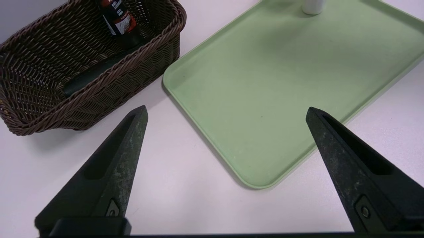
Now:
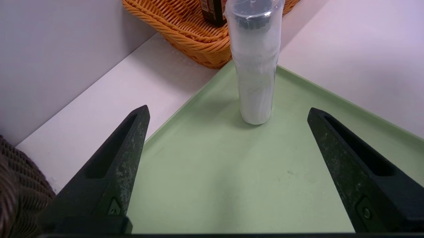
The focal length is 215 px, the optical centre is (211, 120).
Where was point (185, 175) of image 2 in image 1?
[261, 40]
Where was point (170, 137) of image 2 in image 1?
[251, 20]
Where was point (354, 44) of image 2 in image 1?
out of view
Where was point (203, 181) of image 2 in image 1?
[273, 43]
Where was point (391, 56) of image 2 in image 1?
out of view
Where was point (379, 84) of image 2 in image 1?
out of view
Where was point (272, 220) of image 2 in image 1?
[316, 63]
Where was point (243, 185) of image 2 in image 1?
[299, 46]
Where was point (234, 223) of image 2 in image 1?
[291, 64]
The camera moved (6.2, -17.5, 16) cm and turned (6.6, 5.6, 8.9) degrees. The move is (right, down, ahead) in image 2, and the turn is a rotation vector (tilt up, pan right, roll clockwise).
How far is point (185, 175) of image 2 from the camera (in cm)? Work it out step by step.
Match in image 1: (261, 40)
Lens distortion: small
Corrected for the turn = (261, 40) rotated by (-6.6, -5.6, -8.9) degrees = (228, 63)
Disparity in y = 63 - 175 = -112 px
Pixels from centre = 63 - 120 = -57 px
Depth = (focal length × move down - pixels from centre × move ahead) / disparity = (215 × (-17.5) - (-57) × 16) / (-112) = (-3762.5 - (-912)) / (-112) = -2850.5 / (-112) = 25.5 cm
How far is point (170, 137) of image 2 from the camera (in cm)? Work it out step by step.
Match in image 1: (251, 20)
Lens distortion: small
Corrected for the turn = (251, 20) rotated by (-6.6, -5.6, -8.9) degrees = (215, 46)
Disparity in y = 46 - 137 = -91 px
Pixels from centre = 46 - 120 = -74 px
Depth = (focal length × move down - pixels from centre × move ahead) / disparity = (215 × (-17.5) - (-74) × 16) / (-91) = (-3762.5 - (-1184)) / (-91) = -2578.5 / (-91) = 28.3 cm
